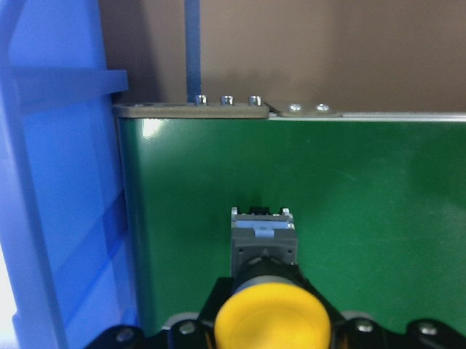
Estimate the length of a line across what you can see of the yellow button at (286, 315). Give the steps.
True size ≈ 3.8 cm
Edge pixels: (217, 315), (328, 315)
Size in pixels = 328 - 217 = 111 px
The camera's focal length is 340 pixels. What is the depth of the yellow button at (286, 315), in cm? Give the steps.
Distance = focal length × true size / size in pixels = 340 × 3.8 / 111 = 11.6 cm
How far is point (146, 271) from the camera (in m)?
0.199
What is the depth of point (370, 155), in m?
0.182
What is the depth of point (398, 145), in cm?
18.1
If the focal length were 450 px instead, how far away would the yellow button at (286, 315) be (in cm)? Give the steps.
Distance = focal length × true size / size in pixels = 450 × 3.8 / 111 = 15.4 cm
